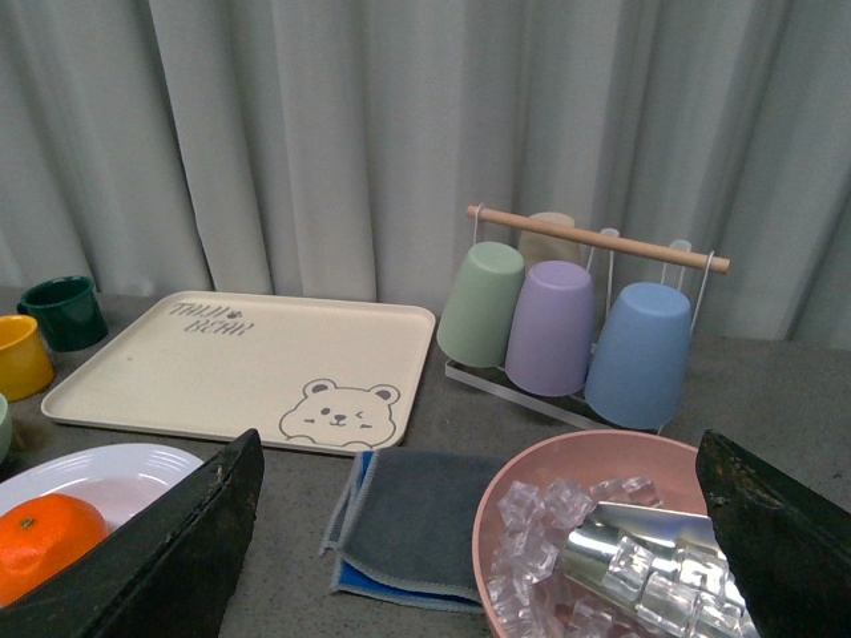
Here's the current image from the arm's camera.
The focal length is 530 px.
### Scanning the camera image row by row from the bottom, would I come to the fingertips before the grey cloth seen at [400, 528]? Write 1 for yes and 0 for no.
0

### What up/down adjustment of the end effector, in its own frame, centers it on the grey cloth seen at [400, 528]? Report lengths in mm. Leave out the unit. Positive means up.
-269

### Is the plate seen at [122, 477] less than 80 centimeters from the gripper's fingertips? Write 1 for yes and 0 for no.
1

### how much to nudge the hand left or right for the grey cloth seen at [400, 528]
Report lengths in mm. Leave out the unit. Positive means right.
-28

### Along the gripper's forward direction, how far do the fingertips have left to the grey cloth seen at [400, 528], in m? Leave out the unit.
0.198

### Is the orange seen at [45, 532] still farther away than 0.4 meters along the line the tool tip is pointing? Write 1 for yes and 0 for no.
0

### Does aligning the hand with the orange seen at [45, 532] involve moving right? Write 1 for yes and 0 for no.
0

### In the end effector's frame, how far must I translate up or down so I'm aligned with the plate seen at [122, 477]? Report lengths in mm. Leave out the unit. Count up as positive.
-263

